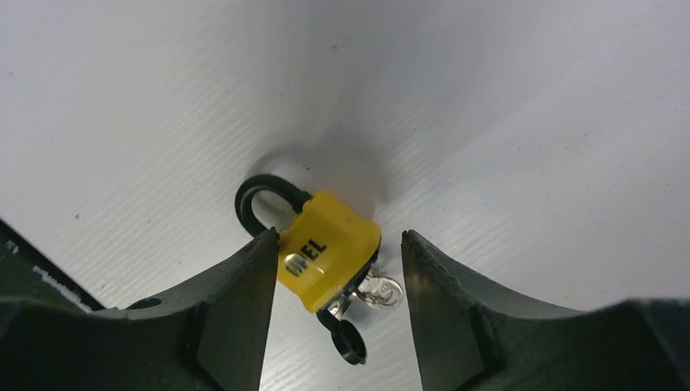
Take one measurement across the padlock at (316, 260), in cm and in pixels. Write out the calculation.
Real size ≈ 4.5 cm
Opposite edges: (286, 286), (366, 220)
Size in pixels = √((366 - 286)² + (286 - 220)²) = 104 px
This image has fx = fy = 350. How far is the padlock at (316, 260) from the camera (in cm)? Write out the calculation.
Depth = focal length × real size / size in pixels = 350 × 4.5 / 104 = 15.1 cm
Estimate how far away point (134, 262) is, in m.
0.18
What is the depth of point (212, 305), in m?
0.07
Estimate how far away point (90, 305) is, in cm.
19.5
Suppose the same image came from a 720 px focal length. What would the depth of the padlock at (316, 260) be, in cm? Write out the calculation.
Depth = focal length × real size / size in pixels = 720 × 4.5 / 104 = 31.2 cm
